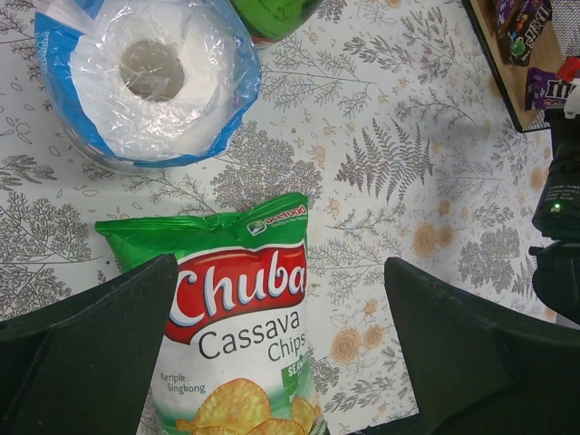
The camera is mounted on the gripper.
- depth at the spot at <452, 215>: 49cm
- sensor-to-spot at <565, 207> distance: 34cm
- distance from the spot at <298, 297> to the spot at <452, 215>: 30cm
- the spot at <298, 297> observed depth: 29cm
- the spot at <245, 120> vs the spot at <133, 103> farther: The spot at <245, 120>
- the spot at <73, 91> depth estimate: 16cm
